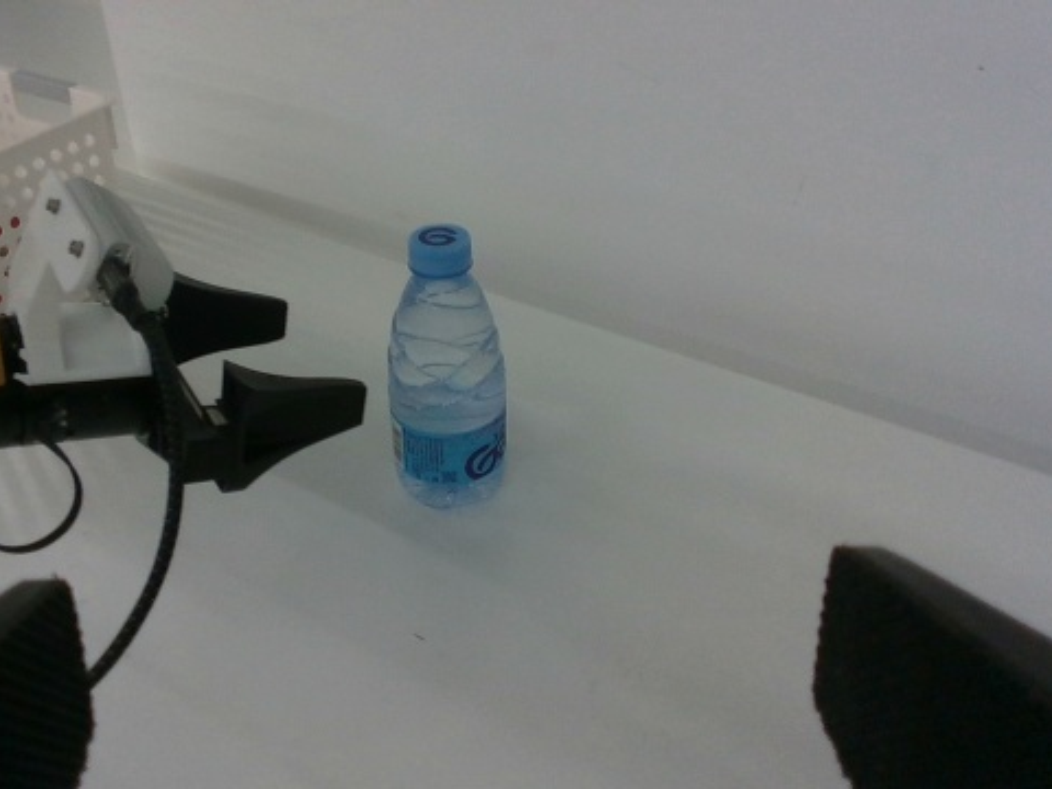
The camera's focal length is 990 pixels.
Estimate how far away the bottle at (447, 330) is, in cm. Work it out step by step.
Physical span ≈ 16.2 cm
Endpoints: (447, 224), (447, 505)
Span in the image = 505 - 224 = 281 px
Depth = focal length * physical span / span in the image = 990 * 16.2 / 281 = 57.1 cm
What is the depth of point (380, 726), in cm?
45.9
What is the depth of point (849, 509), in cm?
56.5
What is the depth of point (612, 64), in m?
0.649
